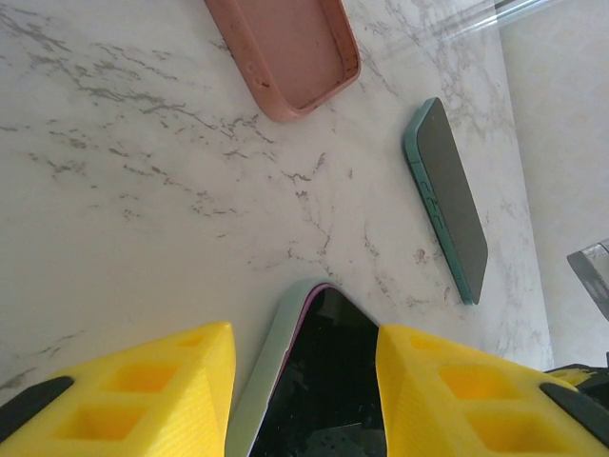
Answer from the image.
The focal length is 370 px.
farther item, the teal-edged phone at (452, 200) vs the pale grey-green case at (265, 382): the teal-edged phone
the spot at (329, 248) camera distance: 16 centimeters
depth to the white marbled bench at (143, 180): 10 centimeters
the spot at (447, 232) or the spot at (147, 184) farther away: the spot at (447, 232)
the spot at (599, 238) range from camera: 56 centimeters
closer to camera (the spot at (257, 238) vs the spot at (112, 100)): the spot at (112, 100)
